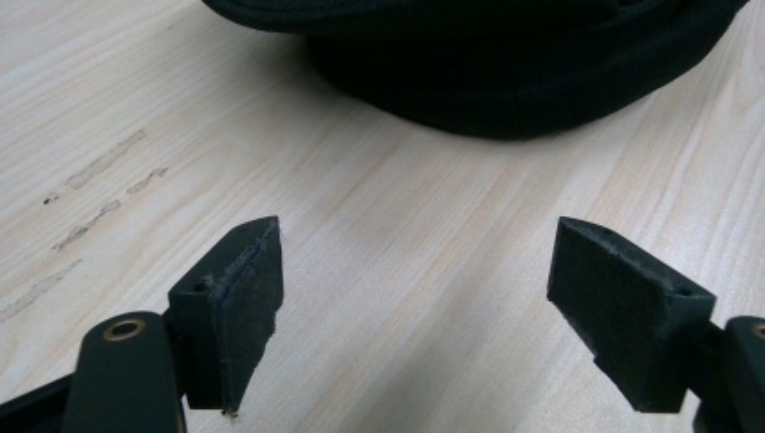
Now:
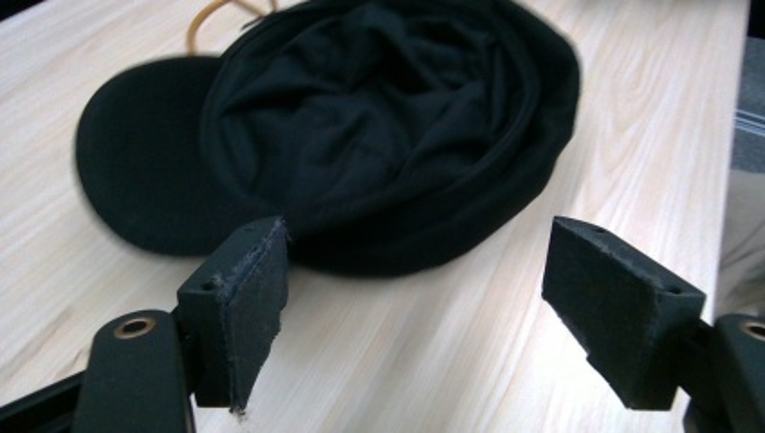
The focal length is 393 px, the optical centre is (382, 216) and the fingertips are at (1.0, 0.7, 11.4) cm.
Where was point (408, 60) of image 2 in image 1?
out of view
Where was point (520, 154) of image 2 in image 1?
[692, 3]
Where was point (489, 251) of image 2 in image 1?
[619, 129]
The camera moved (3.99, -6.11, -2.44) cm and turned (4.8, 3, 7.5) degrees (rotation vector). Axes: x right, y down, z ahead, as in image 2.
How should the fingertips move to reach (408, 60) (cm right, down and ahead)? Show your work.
In image 1: out of view, so can't triangulate
Depth by eye ≈ 25.5 cm
Right of the camera = (x - centre x) × depth / focal length = (408 - 382) × 25.5 / 393 = 1.7 cm
Down from the camera = (y - centre y) × depth / focal length = (60 - 216) × 25.5 / 393 = -10.1 cm
Offset = (right, down, depth) - fingertips = (1.7, -10.1, 25.5) - (1.0, 0.7, 11.4) = (0.7, -10.8, 14.1) cm
Between the fingers? no
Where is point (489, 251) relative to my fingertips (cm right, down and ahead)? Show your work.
In image 1: (619, 129)
Lens distortion: small
With the camera's turn undone = (619, 129) rotated by (-4.8, -3, -7.5) degrees = (577, 138)
Parallax in y = 138 - 251 = -113 px
Pixels from centre = 138 - 216 = -78 px
Depth = (focal length × move down - pixels from centre × move ahead) / parallax = (393 × (-6.11) - (-78) × (-2.44)) / (-113) = (-2401.23 - 190.32) / (-113) = -2591.55 / (-113) = 22.9 cm
Right of the camera = (x - centre x) × depth / focal length = (489 - 382) × 22.9 / 393 = 6.2 cm
Down from the camera = (y - centre y) × depth / focal length = (251 - 216) × 22.9 / 393 = 2.0 cm
Offset = (right, down, depth) - fingertips = (6.2, 2.0, 22.9) - (1.0, 0.7, 11.4) = (5.2, 1.3, 11.5) cm
Between the fingers? no
